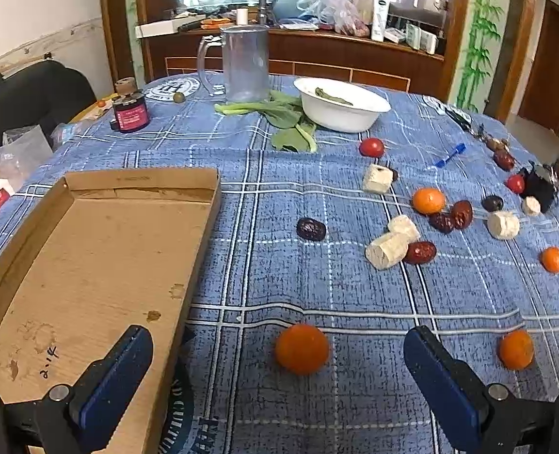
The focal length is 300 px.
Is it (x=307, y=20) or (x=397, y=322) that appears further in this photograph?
(x=307, y=20)

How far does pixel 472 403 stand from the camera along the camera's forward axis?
0.056 m

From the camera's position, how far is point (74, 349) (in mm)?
174

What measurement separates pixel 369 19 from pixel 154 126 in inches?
32.49

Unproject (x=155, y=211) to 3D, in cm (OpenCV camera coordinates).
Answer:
(-12.8, -1.6, 28.9)

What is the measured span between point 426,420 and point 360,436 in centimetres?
4.8

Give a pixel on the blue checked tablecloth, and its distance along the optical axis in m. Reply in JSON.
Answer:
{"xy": [328, 436], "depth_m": 0.148}

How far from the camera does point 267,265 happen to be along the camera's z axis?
24.6cm

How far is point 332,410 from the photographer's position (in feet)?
0.530

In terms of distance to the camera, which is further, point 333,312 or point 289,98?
point 289,98

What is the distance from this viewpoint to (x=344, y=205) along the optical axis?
30.6 cm

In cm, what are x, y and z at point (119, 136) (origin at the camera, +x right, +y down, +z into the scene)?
(-26.1, -15.0, 42.4)

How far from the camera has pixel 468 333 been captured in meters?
0.198

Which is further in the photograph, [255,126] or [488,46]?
[488,46]

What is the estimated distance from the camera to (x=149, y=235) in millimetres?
265

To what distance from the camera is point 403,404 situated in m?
0.161

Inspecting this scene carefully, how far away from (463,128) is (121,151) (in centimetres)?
61.7

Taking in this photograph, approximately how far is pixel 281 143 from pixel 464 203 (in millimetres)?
245
